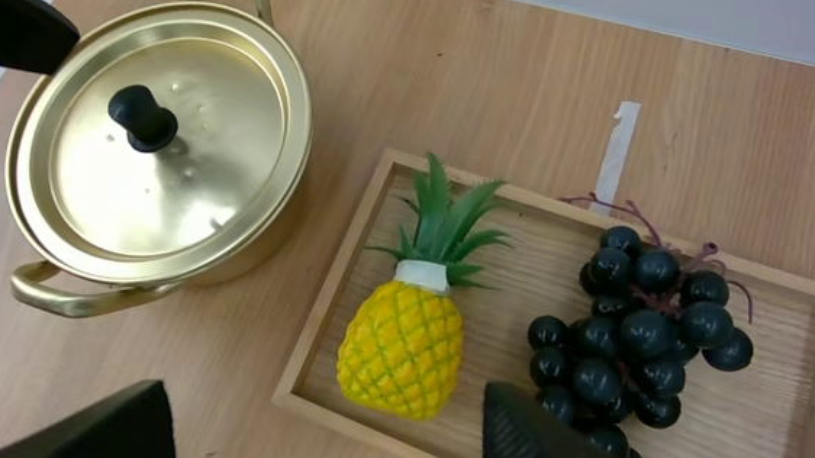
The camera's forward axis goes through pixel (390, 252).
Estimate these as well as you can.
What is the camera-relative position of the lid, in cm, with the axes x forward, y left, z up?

(29.2, 12.2, 5.2)

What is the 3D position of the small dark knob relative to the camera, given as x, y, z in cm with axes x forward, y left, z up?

(28.1, 12.1, 6.4)

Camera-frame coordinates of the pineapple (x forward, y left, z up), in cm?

(25.4, -0.3, -5.2)

